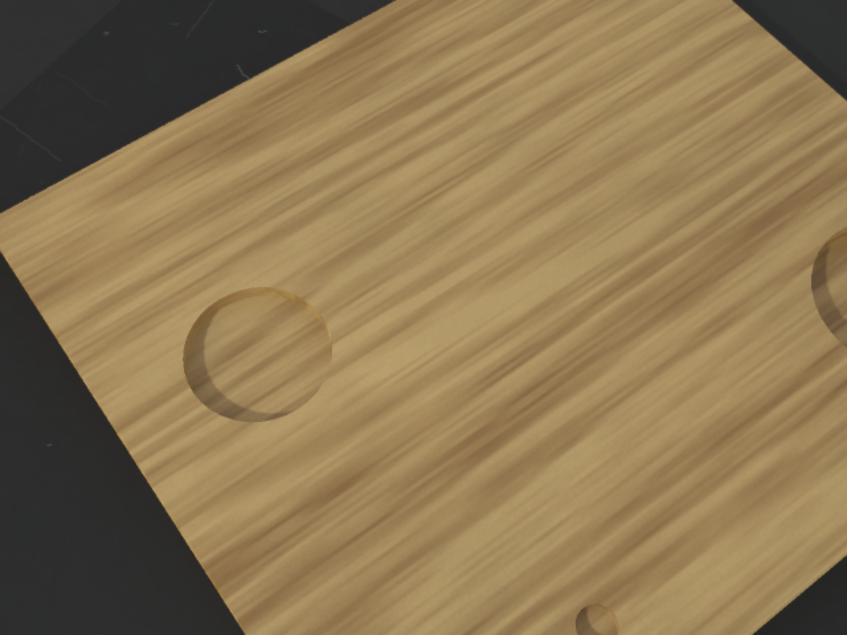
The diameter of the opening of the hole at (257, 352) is 34 millimetres.
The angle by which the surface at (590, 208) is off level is 0°.
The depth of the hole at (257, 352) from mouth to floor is 5 millimetres.
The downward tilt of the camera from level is 63°.
